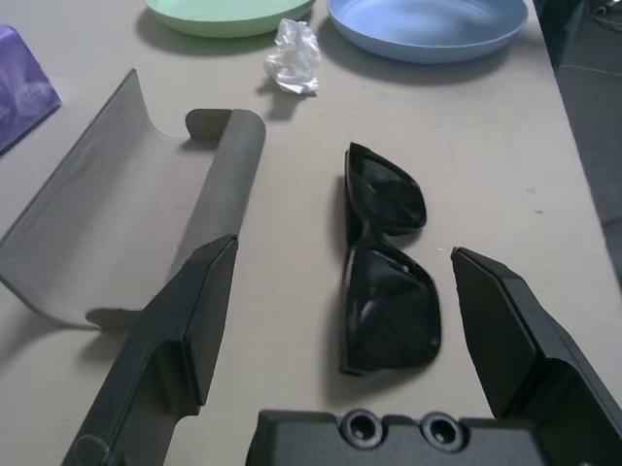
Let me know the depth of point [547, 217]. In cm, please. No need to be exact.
around 25 cm
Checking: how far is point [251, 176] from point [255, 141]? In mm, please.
around 26 mm
